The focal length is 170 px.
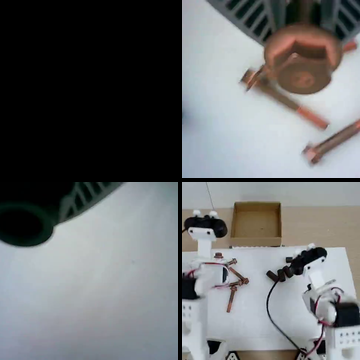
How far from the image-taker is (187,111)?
0.851ft

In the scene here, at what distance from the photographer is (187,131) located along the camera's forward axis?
257 millimetres

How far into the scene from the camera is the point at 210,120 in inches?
10.35

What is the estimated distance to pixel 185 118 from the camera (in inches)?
10.15

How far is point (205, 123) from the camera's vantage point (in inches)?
10.30

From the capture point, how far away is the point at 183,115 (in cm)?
25.8

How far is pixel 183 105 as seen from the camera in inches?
10.18

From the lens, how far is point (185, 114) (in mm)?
258

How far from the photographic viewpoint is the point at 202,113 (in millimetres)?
262
